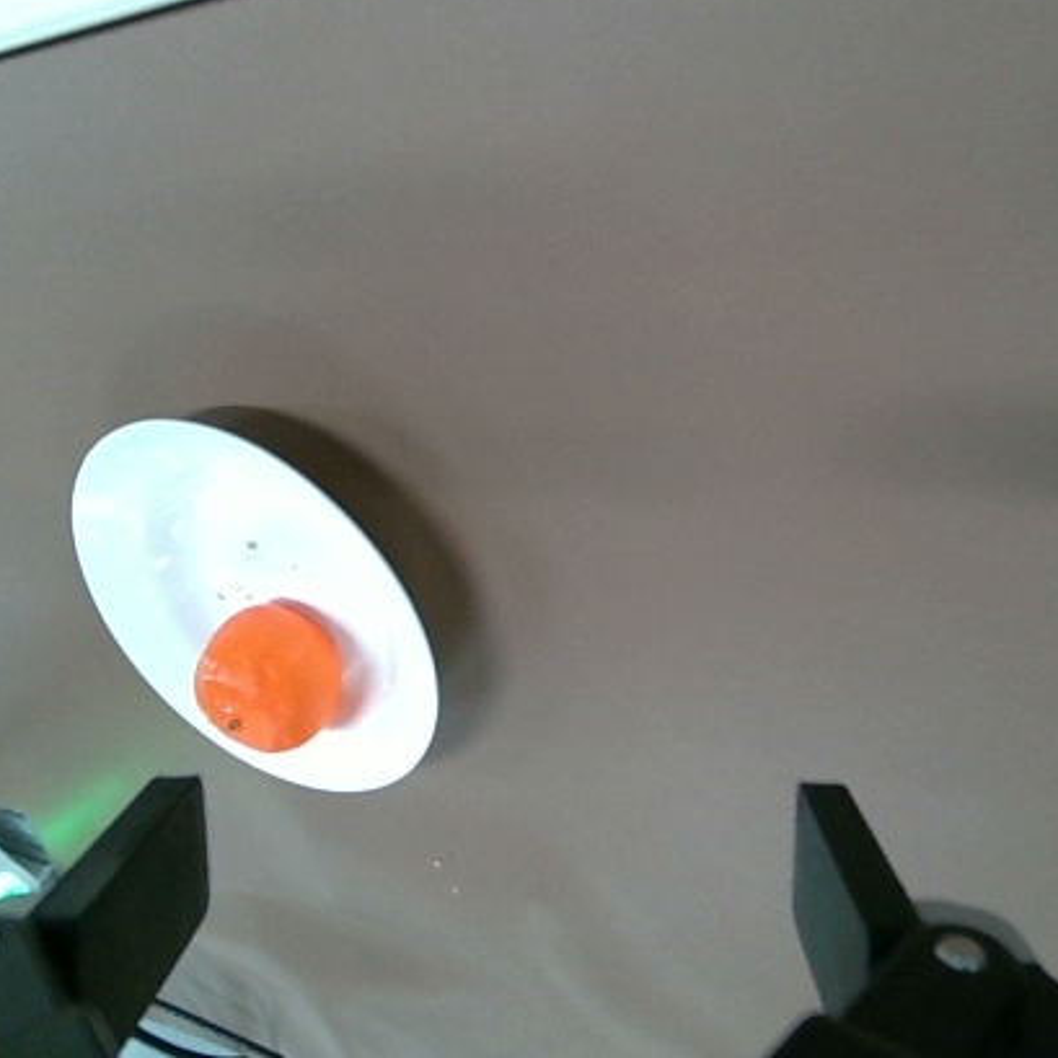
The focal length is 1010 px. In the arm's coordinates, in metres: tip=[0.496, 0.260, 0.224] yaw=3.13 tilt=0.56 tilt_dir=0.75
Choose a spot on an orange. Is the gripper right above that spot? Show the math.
Orange: at (267, 671)
Where the gripper would land: (804, 331)
Gap right in the image ≈ -0.233 m
Gap up in the image ≈ -0.197 m
Image right, in the arm's axes = (cos(yaw), sin(yaw)) = (cos(3.13), sin(3.13)) = (-1.000, 0.012)
Image up, in the arm's axes = (-sin(yaw), cos(yaw)) = (-0.012, -1.000)
Move = gap right × image right + gap up × image up = -0.233 × (-1.000, 0.012) + (-0.197) × (-0.012, -1.000) = (0.235, 0.194) m
New position = tip + move = (0.496, 0.260) + (0.235, 0.194) = (0.731, 0.454) m
Length of the move = √(0.235² + 0.194²) = 0.305 m
Lined up (within 0.02 m)? 0.305 ≥ 0.02, so no
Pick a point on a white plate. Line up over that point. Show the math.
White plate: at (197, 529)
Where the gripper would land: (804, 331)
Gap right in the image ≈ -0.305 m
Gap up in the image ≈ -0.159 m
Image right, in the arm's axes = (cos(yaw), sin(yaw)) = (cos(3.13), sin(3.13)) = (-1.000, 0.012)
Image up, in the arm's axes = (-sin(yaw), cos(yaw)) = (-0.012, -1.000)
Move = gap right × image right + gap up × image up = -0.305 × (-1.000, 0.012) + (-0.159) × (-0.012, -1.000) = (0.307, 0.155) m
New position = tip + move = (0.496, 0.260) + (0.307, 0.155) = (0.803, 0.415) m
Length of the move = √(0.307² + 0.155²) = 0.344 m
Lined up before the move (within 0.02 m)? 0.344 ≥ 0.02, so no
